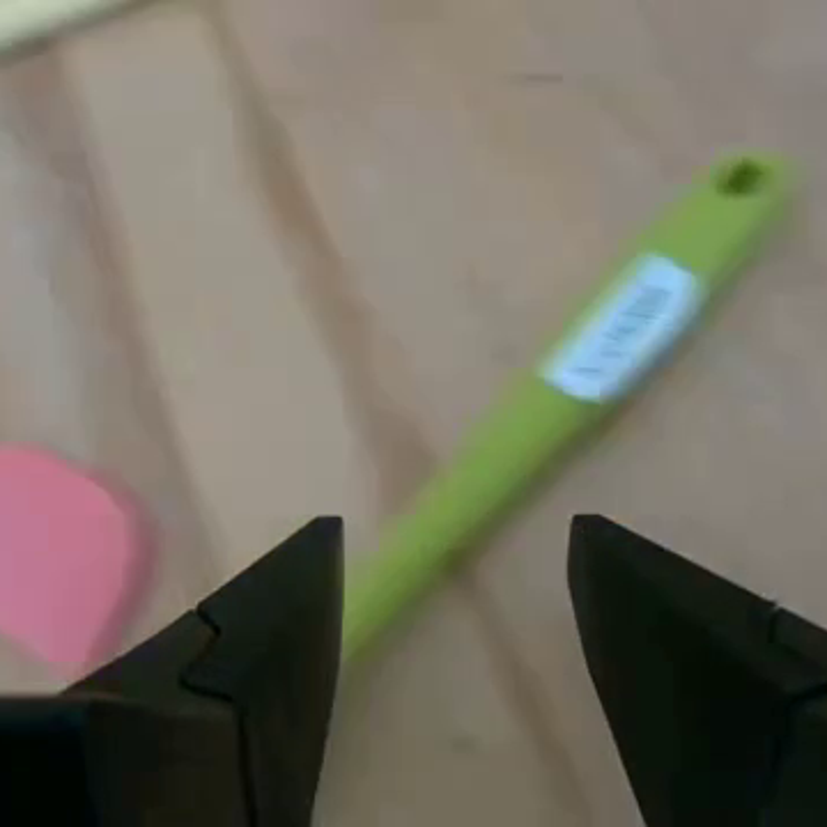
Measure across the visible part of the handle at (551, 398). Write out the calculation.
True size ≈ 1.4 cm
Opposite edges: (526, 377), (588, 431)
Size in the image = √((588 − 526)² + (431 − 377)²) = 82 px
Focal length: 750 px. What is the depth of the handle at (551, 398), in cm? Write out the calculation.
Depth = focal length × true size ÷ size in the image = 750 × 1.4 ÷ 82 = 12.8 cm
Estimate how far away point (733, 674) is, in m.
0.065
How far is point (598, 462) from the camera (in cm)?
13.5
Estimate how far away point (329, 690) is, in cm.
9.2
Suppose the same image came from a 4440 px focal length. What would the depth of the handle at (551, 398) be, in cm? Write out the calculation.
Depth = focal length × true size ÷ size in the image = 4440 × 1.4 ÷ 82 = 75.8 cm
